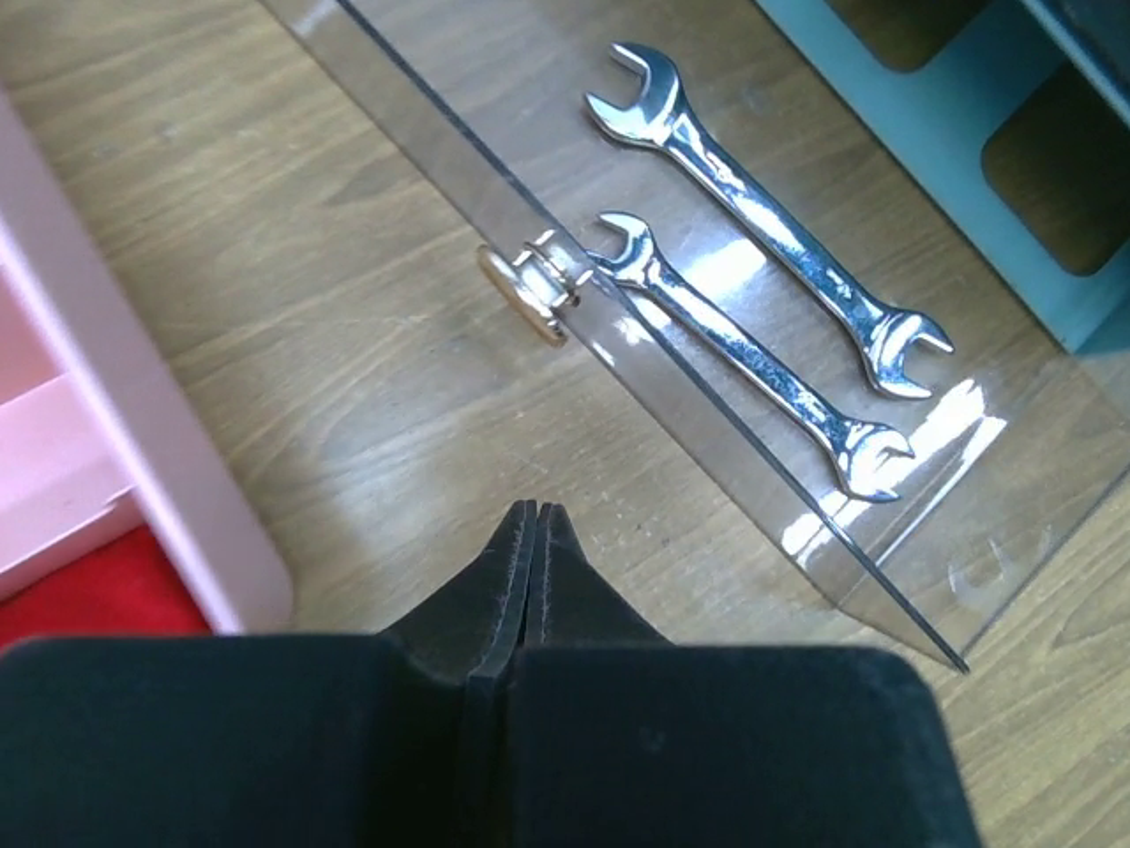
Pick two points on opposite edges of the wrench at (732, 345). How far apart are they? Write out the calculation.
True span ≈ 12.8 cm
Opposite edges: (622, 254), (879, 467)
Span in pixels = √((879 − 622)² + (467 − 254)²) = 334 px
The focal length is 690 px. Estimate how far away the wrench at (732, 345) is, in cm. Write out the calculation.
Distance = focal length × true span / span in pixels = 690 × 12.8 / 334 = 26.4 cm
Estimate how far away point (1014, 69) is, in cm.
27.5
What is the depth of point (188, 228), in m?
0.236
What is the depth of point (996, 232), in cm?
27.2
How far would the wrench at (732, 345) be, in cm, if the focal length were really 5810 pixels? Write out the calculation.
Distance = focal length × true span / span in pixels = 5810 × 12.8 / 334 = 222.7 cm
